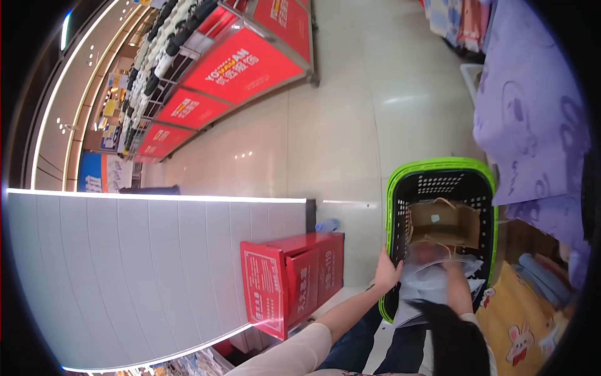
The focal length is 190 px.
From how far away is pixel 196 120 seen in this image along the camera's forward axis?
1.63 m

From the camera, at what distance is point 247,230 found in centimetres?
72.2

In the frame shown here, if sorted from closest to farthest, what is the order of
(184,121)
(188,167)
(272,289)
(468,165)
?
(468,165) → (272,289) → (184,121) → (188,167)

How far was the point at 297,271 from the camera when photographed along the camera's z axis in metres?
0.61

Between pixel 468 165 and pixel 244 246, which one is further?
pixel 244 246

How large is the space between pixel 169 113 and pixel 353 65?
165.8 centimetres

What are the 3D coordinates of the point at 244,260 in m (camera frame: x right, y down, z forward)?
(-0.216, 0.241, 0.660)

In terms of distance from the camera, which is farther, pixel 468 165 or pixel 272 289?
pixel 272 289

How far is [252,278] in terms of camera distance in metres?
0.65

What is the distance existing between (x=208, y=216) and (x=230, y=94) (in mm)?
1134

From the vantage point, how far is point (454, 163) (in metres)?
0.42

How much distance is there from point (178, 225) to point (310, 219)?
2.459ft

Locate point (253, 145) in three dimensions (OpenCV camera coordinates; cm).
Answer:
(-39.9, -40.0, 148.7)

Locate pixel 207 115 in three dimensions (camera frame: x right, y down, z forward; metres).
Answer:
(-0.920, -0.767, 1.580)

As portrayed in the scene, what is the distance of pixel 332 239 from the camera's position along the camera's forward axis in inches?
37.85

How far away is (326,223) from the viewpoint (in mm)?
997

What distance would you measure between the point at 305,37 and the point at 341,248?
139.3 centimetres

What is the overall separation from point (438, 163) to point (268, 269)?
24.76 inches

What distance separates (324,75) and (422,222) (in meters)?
1.14

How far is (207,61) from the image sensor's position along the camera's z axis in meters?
0.85

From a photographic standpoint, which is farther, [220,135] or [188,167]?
[188,167]

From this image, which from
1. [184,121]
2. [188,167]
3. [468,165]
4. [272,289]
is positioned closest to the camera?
[468,165]

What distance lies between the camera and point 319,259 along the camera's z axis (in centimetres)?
79.5
